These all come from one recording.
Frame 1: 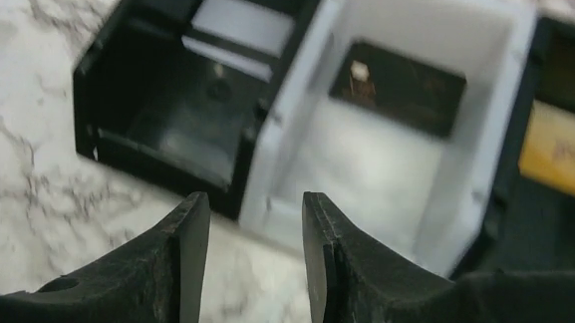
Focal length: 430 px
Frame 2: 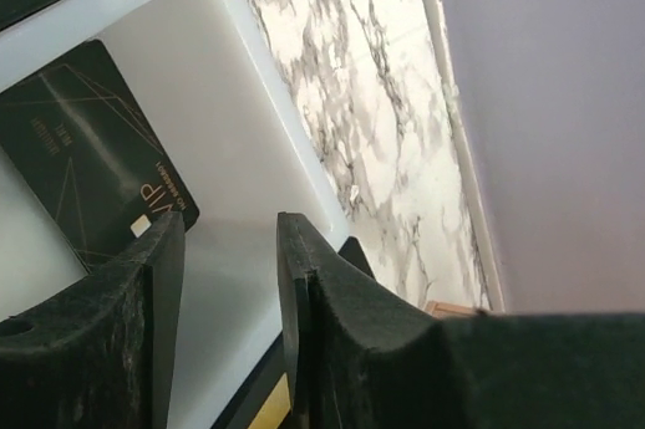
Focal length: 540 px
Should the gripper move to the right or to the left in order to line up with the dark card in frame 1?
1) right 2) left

1

